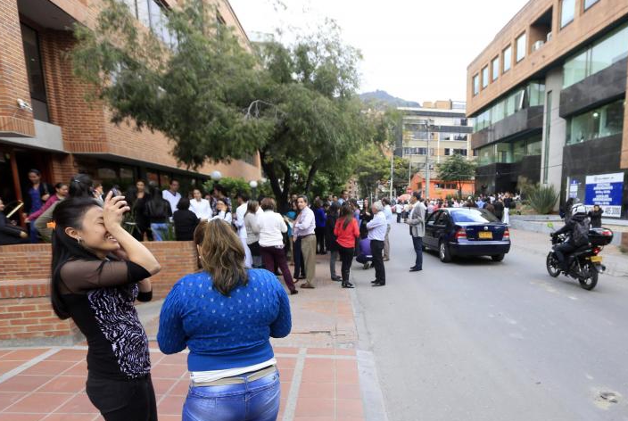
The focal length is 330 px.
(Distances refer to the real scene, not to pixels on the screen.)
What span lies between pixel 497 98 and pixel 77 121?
1183 inches

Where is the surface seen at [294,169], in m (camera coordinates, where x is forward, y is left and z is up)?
(17.11, 0.99, 2.14)

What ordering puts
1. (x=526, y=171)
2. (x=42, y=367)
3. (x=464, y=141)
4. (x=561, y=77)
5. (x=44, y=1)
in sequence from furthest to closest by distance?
(x=464, y=141) → (x=526, y=171) → (x=561, y=77) → (x=44, y=1) → (x=42, y=367)

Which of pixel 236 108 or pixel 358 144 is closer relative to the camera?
pixel 236 108

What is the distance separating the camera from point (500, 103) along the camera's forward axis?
28.3 meters

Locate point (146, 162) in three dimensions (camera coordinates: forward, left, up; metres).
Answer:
(11.41, 5.71, 1.63)

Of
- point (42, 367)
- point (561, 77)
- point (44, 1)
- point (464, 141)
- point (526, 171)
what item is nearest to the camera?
point (42, 367)

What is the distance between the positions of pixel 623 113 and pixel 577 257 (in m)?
14.2

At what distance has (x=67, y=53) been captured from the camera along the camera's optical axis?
7.49 meters

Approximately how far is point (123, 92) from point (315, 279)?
5876mm

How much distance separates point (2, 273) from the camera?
17.7 ft

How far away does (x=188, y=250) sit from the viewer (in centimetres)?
579

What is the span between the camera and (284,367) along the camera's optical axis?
3447 millimetres

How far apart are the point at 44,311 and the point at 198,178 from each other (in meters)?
16.1

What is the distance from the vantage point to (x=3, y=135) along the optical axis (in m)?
5.64

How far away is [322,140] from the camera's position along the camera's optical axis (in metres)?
8.25

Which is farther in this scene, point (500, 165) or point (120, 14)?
point (500, 165)

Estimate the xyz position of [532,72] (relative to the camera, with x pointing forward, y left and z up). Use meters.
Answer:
(22.43, -14.77, 9.35)

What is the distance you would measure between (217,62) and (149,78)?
1.49 meters

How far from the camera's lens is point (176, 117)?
7473mm

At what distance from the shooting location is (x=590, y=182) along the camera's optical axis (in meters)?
17.6

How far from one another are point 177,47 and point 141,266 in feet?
24.5

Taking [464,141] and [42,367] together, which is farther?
[464,141]
